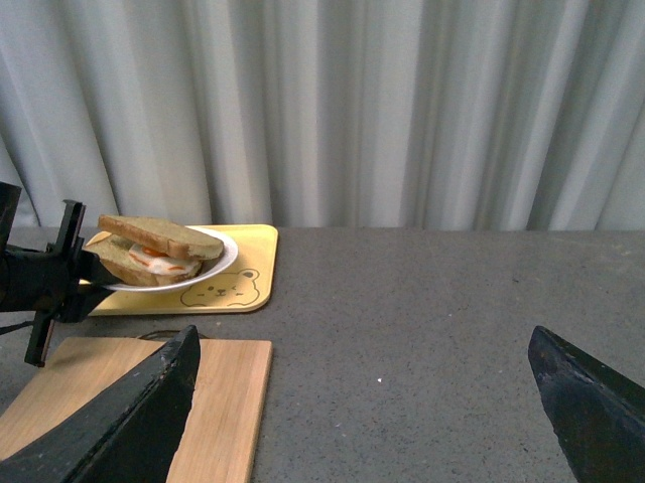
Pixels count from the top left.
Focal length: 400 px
In this image, the depth of point (567,261) is roughly 0.631 meters.
The camera sees point (284,442) at a depth of 0.361 meters.
In this image, the depth of point (19,150) is roughly 0.671 meters.
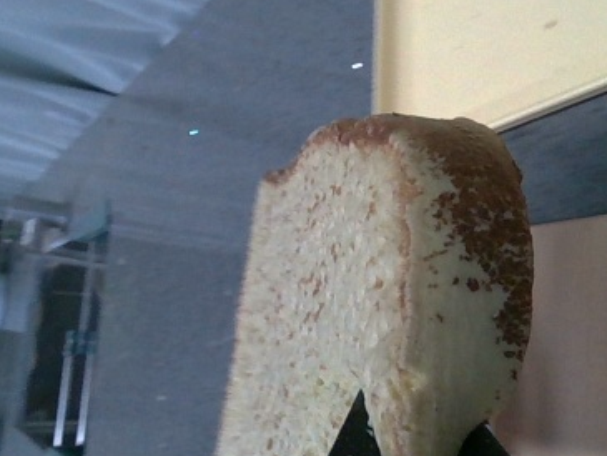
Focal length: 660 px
In this image, the depth of point (546,430) is roughly 0.223 meters.
The camera sees point (466,230) at a depth of 0.081 meters.
In this image, the depth of point (215,188) is roughly 0.576 meters.
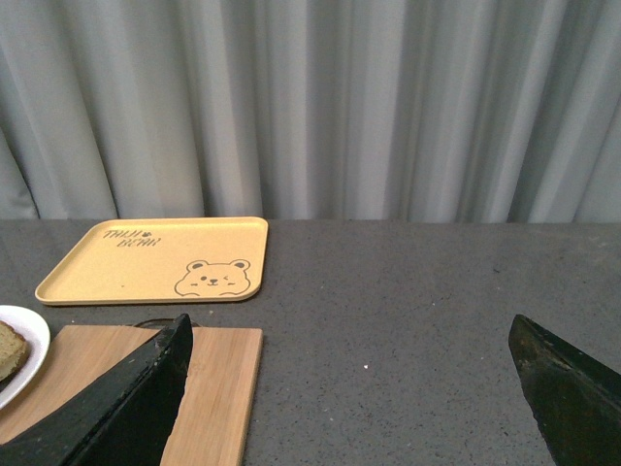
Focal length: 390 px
In this image, the depth of point (510,145) is roughly 0.648 meters.
The camera sees point (89,329) at a depth of 0.461 meters.
In this image, the depth of point (291,139) is roughly 0.687 meters.
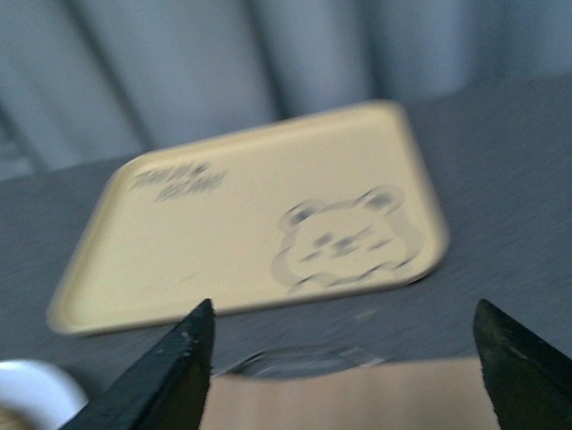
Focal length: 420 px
In this image, the depth of point (43,46) is roughly 0.420 meters.
The camera sees point (139,2) at a depth of 0.386 meters.
In this image, the depth of point (411,93) is roughly 0.484 meters.
